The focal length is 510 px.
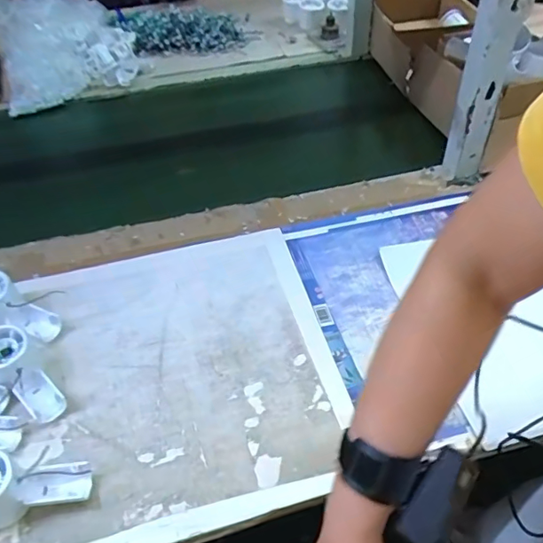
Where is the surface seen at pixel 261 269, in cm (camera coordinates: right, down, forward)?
(-1.3, -0.3, 68.8)

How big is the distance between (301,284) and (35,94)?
691 millimetres

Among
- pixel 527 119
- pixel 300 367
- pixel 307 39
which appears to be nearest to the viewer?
pixel 527 119

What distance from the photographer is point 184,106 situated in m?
0.97

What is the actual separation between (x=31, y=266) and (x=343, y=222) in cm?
43.9

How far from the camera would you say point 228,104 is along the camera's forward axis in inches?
39.10

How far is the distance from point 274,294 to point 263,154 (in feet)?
1.14

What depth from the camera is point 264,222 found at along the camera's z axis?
759 mm

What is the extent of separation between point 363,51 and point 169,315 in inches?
30.26

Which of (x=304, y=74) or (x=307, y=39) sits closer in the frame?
(x=304, y=74)

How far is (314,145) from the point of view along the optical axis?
3.049 feet

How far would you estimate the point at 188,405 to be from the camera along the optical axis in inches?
22.24

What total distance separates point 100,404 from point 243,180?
48.5 centimetres

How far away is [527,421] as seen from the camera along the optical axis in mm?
491

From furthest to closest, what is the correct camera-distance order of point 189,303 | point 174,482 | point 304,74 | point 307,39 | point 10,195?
point 307,39 > point 304,74 > point 10,195 > point 189,303 > point 174,482

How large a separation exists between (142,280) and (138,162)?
290 mm

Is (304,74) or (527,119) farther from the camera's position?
(304,74)

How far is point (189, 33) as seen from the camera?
1.15 meters

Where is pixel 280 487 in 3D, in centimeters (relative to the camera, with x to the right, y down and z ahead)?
(0.9, 21.1, 49.5)

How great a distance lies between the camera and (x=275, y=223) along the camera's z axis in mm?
761

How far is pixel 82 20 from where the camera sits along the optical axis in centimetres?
111.1

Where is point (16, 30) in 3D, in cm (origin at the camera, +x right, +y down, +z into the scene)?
(-47.2, -44.6, 98.9)
